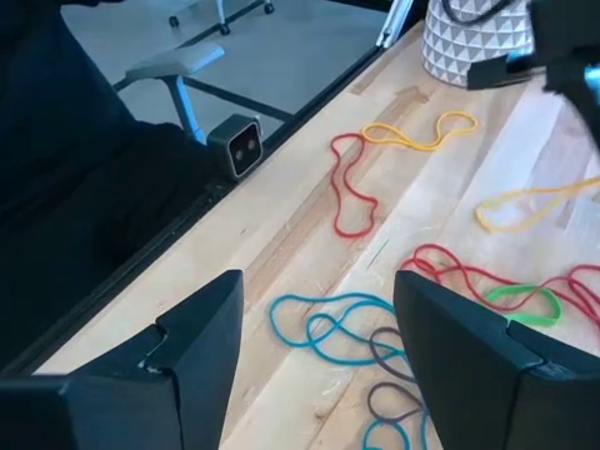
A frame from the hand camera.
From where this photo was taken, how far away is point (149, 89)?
82.4 in.

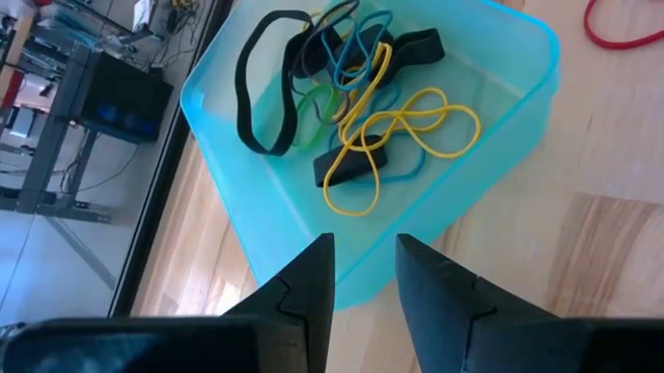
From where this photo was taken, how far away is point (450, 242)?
7.8 in.

